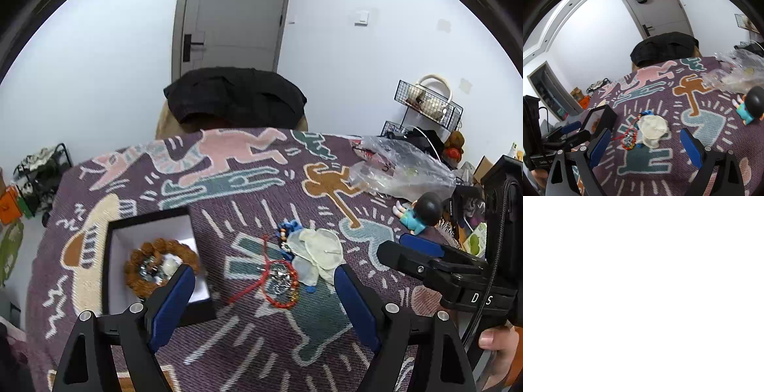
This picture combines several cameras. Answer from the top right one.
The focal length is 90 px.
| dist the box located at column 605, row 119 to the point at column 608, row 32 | 172 centimeters |
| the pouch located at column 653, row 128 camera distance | 21 centimeters |
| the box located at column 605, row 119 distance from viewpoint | 27 centimeters |
